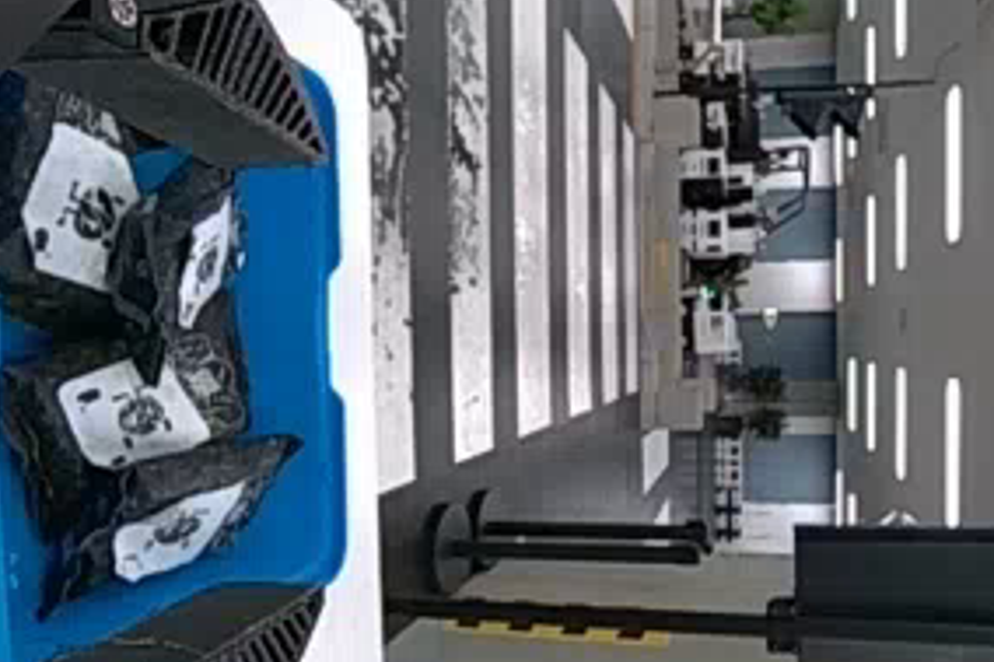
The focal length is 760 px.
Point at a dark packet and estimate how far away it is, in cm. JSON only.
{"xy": [187, 495], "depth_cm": 37.5}
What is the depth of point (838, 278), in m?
9.629
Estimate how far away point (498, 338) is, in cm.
322.1
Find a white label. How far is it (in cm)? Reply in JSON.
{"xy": [82, 197], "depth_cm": 34.5}
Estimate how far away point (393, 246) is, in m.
2.303
